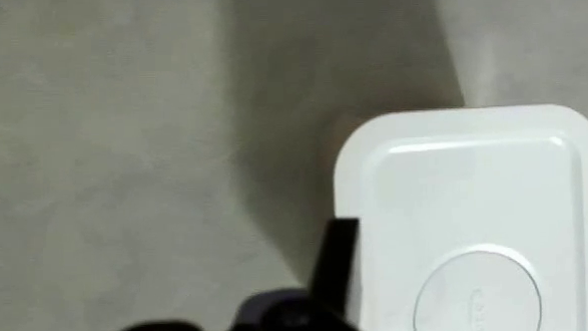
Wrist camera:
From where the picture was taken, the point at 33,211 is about 43 cm away.
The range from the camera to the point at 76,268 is 43 cm.
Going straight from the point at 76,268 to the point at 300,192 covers 13 cm.
